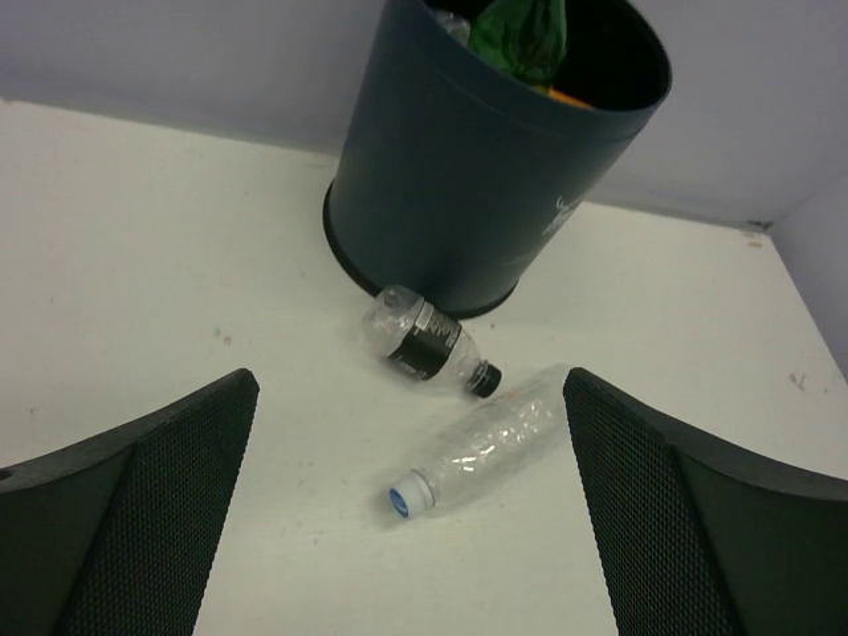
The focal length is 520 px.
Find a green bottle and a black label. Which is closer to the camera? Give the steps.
Green bottle: at (520, 33), depth ≈ 31.5 cm
Black label: at (422, 354), depth ≈ 43.9 cm
Depths: 31.5 < 43.9
Closer: green bottle
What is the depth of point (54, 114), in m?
0.491
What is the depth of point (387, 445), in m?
0.440
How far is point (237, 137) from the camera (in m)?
0.556
